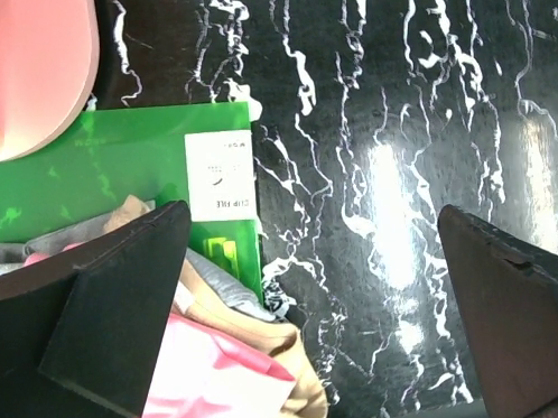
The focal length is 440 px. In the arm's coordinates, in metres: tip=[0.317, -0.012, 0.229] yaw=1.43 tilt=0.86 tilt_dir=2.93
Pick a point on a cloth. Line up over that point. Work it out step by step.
Cloth: pixel (277, 340)
Spot straight below the gripper: (294, 177)
Error right in the picture ≈ -0.013 m
Error up in the picture ≈ -0.123 m
Picture right, in the arm's axes = (cos(yaw), sin(yaw)) = (cos(1.43), sin(1.43)) = (0.140, 0.990)
Picture up, in the arm's axes = (-sin(yaw), cos(yaw)) = (-0.990, 0.140)
Move = error right × picture right + error up × picture up = -0.013 × (0.140, 0.990) + (-0.123) × (-0.990, 0.140) = (0.120, -0.030) m
New position = tip + move = (0.317, -0.012) + (0.120, -0.030) = (0.437, -0.042) m
Distance to move = √(0.120² + (-0.030)²) = 0.124 m
Lined up before moving (within 0.02 m)? 0.124 ≥ 0.02, so no
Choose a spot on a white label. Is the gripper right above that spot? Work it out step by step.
White label: pixel (220, 157)
Spot straight below the gripper: (294, 177)
Error right in the picture ≈ -0.060 m
Error up in the picture ≈ 0.016 m
Picture right, in the arm's axes = (cos(yaw), sin(yaw)) = (cos(1.43), sin(1.43)) = (0.140, 0.990)
Picture up, in the arm's axes = (-sin(yaw), cos(yaw)) = (-0.990, 0.140)
Move = error right × picture right + error up × picture up = -0.060 × (0.140, 0.990) + 0.016 × (-0.990, 0.140) = (-0.024, -0.057) m
New position = tip + move = (0.317, -0.012) + (-0.024, -0.057) = (0.293, -0.069) m
Distance to move = √((-0.024)² + (-0.057)²) = 0.062 m
Lined up (within 0.02 m)? 0.062 ≥ 0.02, so no
